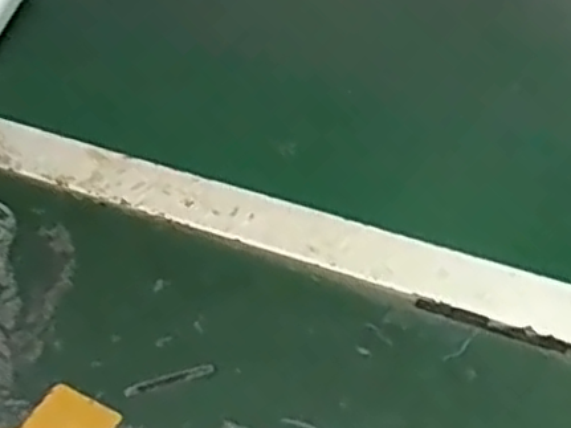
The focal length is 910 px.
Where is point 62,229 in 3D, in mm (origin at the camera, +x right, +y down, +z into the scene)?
(-145, 10, 595)

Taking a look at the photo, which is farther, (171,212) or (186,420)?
(171,212)

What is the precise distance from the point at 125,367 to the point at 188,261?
0.082 m

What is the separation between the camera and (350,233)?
58.6 centimetres

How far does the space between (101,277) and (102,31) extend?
34.1cm

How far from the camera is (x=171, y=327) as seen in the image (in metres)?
0.553

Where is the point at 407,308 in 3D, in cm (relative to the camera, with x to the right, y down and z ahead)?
(7.3, 5.6, 55.7)

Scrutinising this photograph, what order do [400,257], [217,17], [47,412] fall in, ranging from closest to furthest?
[47,412] < [400,257] < [217,17]

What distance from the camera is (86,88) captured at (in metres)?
0.880

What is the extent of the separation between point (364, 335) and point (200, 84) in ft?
1.573

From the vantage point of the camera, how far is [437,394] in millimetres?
526

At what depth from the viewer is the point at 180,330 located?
0.552 m

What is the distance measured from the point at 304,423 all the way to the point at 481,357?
113 millimetres

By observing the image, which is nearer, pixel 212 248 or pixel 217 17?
pixel 212 248

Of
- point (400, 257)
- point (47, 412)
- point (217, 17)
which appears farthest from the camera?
point (217, 17)

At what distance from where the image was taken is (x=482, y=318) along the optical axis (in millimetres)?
553

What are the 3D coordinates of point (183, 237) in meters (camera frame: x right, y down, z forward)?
(-0.066, 0.015, 0.590)

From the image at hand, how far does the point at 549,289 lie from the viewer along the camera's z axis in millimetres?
549

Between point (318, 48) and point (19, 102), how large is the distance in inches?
13.44

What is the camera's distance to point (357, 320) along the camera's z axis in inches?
21.66

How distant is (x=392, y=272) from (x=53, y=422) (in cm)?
21.8

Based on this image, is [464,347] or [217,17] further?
[217,17]

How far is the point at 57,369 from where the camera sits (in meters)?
0.529
